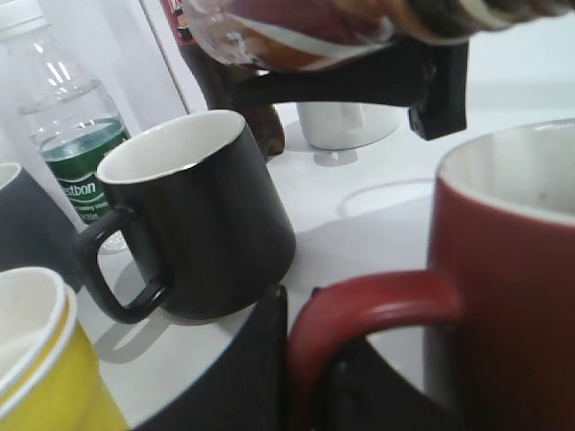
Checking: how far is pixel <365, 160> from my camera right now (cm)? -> 28.6 cm
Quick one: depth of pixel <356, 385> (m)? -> 0.073 m
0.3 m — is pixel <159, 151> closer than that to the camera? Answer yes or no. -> Yes
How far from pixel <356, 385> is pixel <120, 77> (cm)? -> 31.9 cm
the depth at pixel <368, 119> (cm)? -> 29.1 cm
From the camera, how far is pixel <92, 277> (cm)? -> 16.9 cm
